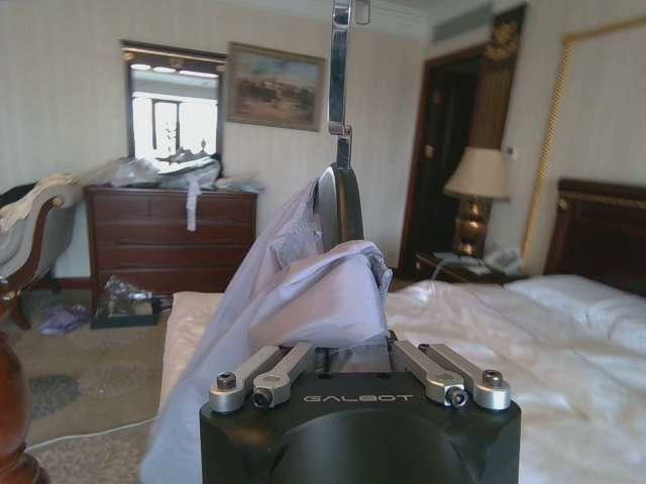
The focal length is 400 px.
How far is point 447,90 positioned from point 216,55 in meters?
2.08

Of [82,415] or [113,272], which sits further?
[113,272]

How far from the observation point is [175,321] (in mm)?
1404

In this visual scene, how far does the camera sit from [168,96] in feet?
10.06

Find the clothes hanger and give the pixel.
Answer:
(342,202)

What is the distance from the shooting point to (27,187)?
2869 mm

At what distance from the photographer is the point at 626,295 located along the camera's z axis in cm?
188.8

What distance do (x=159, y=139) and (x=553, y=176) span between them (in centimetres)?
281.8

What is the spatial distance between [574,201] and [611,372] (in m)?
1.33

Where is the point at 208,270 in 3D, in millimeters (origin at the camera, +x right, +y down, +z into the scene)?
(-896, 183, 3052)

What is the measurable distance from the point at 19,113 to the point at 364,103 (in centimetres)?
270.7

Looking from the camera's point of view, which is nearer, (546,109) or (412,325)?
(412,325)

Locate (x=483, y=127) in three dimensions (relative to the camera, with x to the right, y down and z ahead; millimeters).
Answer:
(1180, -889, 2947)

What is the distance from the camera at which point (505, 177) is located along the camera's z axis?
257.9cm

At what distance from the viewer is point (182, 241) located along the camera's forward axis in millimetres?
2934

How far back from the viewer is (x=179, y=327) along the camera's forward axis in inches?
53.38

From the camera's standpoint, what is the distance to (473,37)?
3.06 metres
